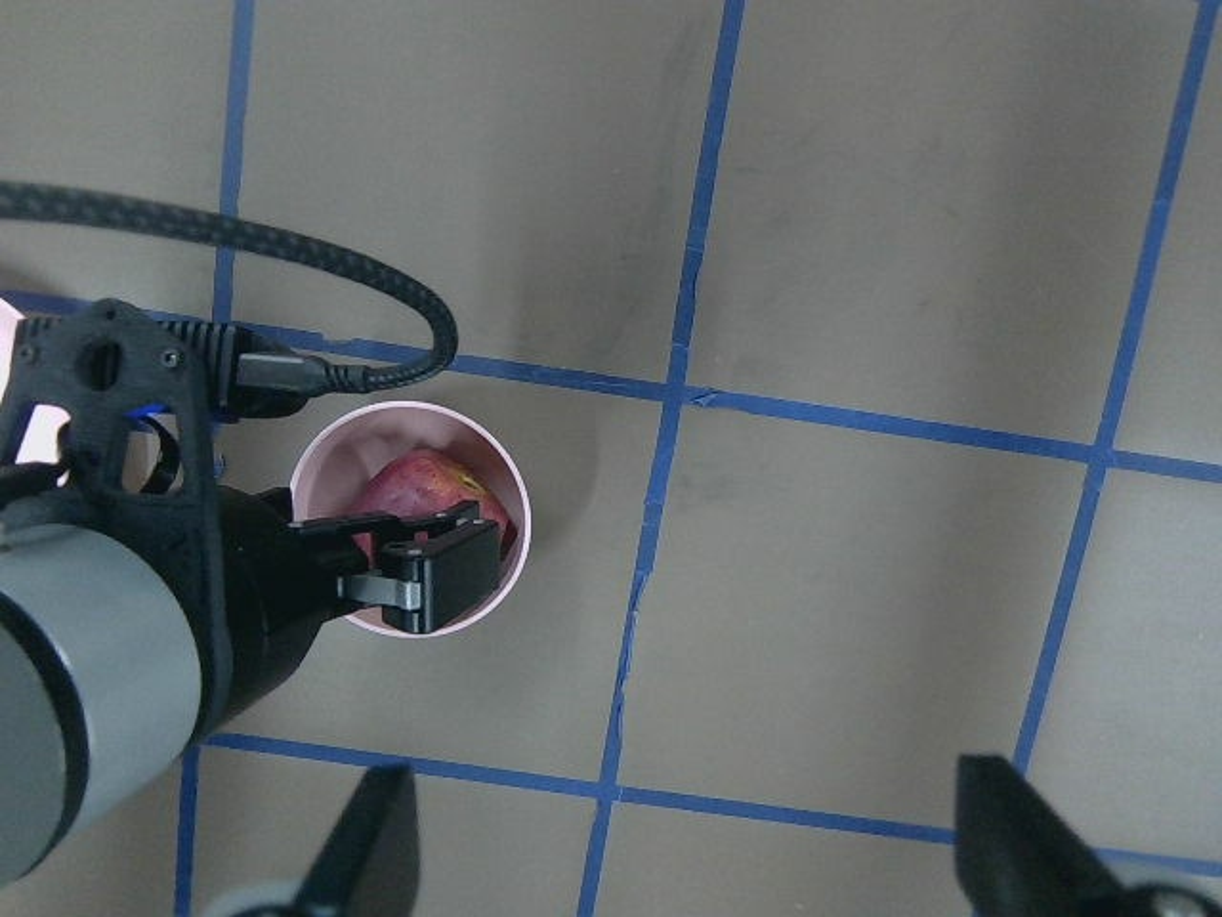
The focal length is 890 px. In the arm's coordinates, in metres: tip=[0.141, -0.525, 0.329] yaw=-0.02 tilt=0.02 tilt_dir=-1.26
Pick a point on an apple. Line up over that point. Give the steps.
Apple: pixel (422, 482)
Going straight down, the gripper lands at: (637, 492)
Gap right in the image ≈ -0.105 m
Gap up in the image ≈ 0.015 m
Image right, in the arm's axes = (cos(yaw), sin(yaw)) = (cos(-0.02), sin(-0.02)) = (1.000, -0.020)
Image up, in the arm's axes = (-sin(yaw), cos(yaw)) = (0.020, 1.000)
Move = gap right × image right + gap up × image up = -0.105 × (1.000, -0.020) + 0.015 × (0.020, 1.000) = (-0.105, 0.017) m
Target = tip + move = (0.141, -0.525) + (-0.105, 0.017) = (0.036, -0.508) m
Distance to move = √((-0.105)² + 0.017²) = 0.106 m
Already lined up (within 0.02 m)? 0.106 ≥ 0.02, so no
